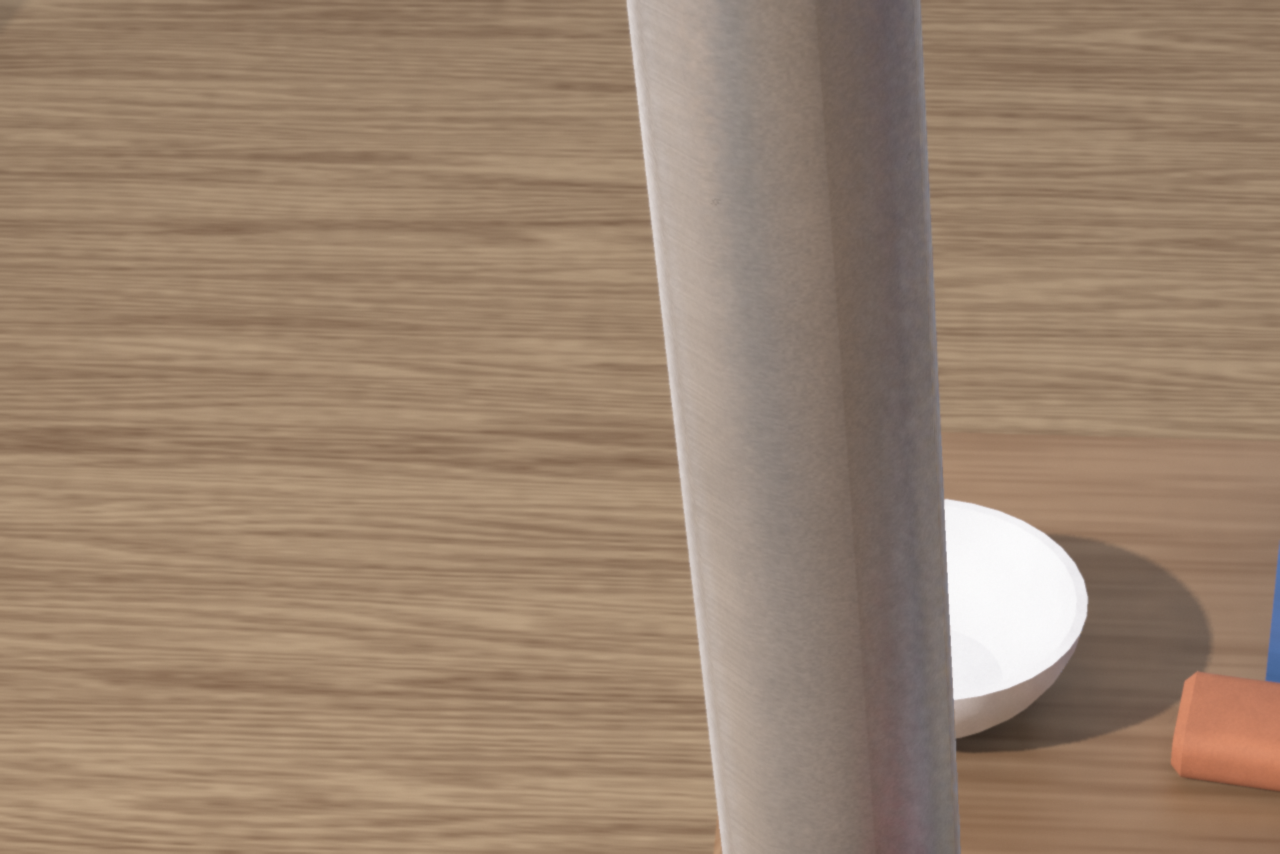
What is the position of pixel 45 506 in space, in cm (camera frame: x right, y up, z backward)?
(-39.0, -5.2, -219.6)

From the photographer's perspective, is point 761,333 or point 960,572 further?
point 960,572

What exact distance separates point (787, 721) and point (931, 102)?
2058mm

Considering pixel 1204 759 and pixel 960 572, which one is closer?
pixel 1204 759

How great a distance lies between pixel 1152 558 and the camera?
98.2cm

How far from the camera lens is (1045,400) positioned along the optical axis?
2.267 metres

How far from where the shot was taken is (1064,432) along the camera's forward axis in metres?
2.235

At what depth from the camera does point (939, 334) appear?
233.8 cm

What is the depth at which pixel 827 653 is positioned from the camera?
1.881ft

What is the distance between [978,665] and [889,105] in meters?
0.444

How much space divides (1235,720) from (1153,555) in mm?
97

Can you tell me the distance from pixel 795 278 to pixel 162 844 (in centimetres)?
145.1

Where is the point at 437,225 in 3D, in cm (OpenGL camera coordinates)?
(-15.0, 14.9, -247.7)

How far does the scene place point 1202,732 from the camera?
89.2cm

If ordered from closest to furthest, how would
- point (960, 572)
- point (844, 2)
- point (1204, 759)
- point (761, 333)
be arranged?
point (844, 2) → point (761, 333) → point (1204, 759) → point (960, 572)

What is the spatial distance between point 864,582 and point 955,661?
1.243 feet

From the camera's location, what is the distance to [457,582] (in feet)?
6.943

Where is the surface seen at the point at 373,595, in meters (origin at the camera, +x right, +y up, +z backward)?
(-0.168, -0.106, -2.107)

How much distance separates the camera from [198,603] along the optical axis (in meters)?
2.105

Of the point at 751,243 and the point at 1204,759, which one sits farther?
the point at 1204,759

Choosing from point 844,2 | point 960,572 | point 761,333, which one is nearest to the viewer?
point 844,2

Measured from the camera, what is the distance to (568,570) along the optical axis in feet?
6.967

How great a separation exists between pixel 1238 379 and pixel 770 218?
180.9 cm
